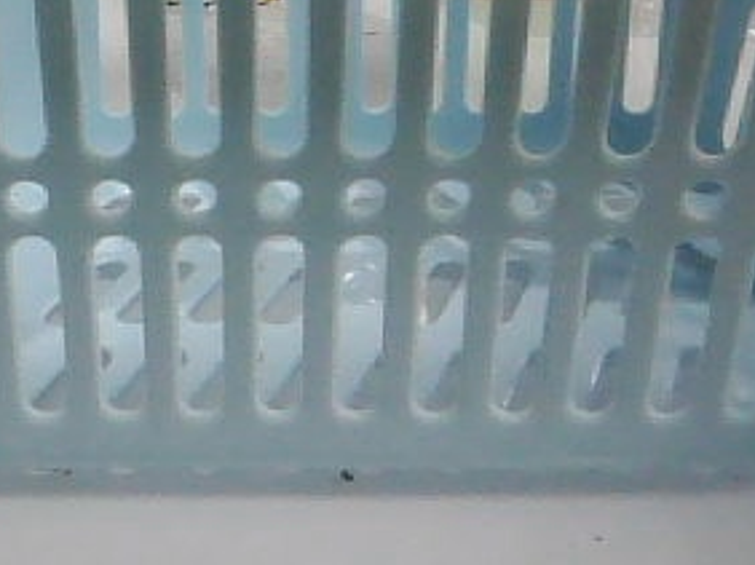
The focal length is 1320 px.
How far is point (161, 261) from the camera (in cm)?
30.4
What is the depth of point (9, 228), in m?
0.299
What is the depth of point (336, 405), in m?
0.324
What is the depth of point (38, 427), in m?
0.326
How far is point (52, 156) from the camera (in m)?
0.291
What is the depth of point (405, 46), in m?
0.278
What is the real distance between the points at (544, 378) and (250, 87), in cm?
10.6
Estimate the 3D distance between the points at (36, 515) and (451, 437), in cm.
10.7
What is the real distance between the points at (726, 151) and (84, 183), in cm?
14.3
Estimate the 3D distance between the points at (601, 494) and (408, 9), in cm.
14.9
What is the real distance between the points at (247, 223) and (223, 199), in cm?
0.8
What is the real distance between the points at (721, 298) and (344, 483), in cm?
10.8
